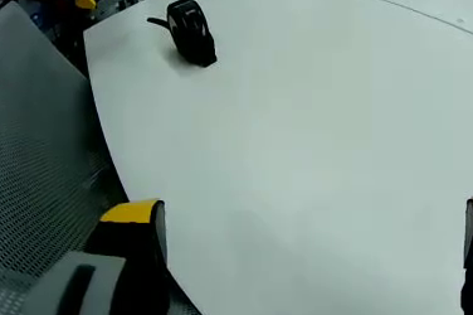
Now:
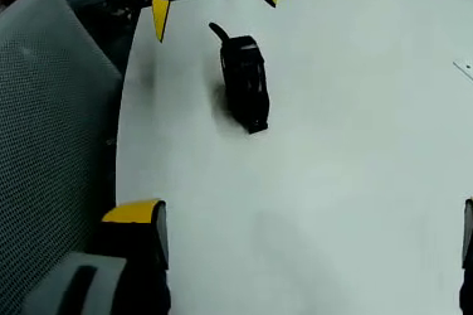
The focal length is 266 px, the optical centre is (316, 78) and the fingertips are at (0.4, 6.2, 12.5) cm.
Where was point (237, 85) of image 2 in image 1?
[185, 33]
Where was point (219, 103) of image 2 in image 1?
[175, 60]
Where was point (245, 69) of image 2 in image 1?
[190, 16]
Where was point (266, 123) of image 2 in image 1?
[215, 56]
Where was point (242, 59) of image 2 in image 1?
[185, 11]
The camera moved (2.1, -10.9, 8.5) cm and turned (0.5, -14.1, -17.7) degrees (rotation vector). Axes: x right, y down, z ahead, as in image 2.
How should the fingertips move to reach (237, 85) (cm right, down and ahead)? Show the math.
In image 1: (185, 33)
Lens distortion: too large to triangulate
Depth by eye: about 29.0 cm
Right of the camera: about -8.9 cm
Down from the camera: about 0.7 cm
From the fingertips = (right, down, depth) - fingertips = (-8.9, 0.7, 29.0) - (0.4, 6.2, 12.5) = (-9.3, -5.5, 16.5) cm
Would the fingertips close on that exact spot? no
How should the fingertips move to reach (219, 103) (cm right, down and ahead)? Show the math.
In image 1: (175, 60)
Lens distortion: too large to triangulate
Depth by eye: about 33.2 cm
Right of the camera: about -12.7 cm
Down from the camera: about 3.3 cm
From the fingertips = (right, down, depth) - fingertips = (-12.7, 3.3, 33.2) - (0.4, 6.2, 12.5) = (-13.1, -2.9, 20.7) cm
Would the fingertips close on that exact spot? no
